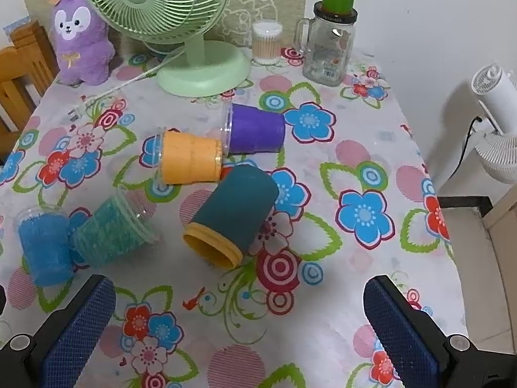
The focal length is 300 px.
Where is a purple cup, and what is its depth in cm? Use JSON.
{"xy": [256, 130], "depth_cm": 37.5}
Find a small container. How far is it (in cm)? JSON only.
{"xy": [266, 33], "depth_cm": 48.5}
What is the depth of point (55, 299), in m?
0.305
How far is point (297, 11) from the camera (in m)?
0.514
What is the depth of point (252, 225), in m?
0.311
